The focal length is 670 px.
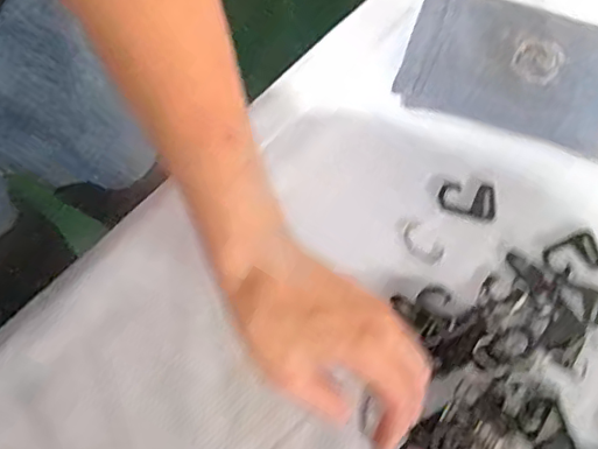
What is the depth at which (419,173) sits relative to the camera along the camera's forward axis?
0.50 m

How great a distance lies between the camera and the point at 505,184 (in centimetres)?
49.2

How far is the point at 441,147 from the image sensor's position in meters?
0.51

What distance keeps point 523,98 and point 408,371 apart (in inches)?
9.96

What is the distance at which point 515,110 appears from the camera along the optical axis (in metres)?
0.50

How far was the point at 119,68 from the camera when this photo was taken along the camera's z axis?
316mm

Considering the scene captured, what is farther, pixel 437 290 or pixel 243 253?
pixel 437 290

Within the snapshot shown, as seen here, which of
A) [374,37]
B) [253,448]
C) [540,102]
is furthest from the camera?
[374,37]

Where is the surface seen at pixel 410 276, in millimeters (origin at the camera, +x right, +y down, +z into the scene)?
(80, 37, 470)

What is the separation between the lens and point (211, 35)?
0.30 metres

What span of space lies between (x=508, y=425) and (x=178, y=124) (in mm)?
285

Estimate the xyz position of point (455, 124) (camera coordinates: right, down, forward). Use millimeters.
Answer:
(123, -79, 516)

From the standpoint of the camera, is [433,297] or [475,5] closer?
[433,297]

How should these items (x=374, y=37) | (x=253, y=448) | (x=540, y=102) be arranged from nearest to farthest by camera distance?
(x=253, y=448)
(x=540, y=102)
(x=374, y=37)

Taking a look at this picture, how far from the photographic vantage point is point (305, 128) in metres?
0.53

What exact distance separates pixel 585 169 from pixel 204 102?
32.7 centimetres

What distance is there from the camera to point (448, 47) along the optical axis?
0.50m

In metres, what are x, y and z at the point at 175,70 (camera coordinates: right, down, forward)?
(-0.054, -0.068, 0.299)

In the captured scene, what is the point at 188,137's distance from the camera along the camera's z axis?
30.7cm

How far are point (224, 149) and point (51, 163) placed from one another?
23.4cm

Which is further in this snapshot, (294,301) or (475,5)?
(475,5)

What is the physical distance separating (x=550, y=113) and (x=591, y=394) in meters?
0.21

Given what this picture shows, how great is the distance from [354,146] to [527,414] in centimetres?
23.2
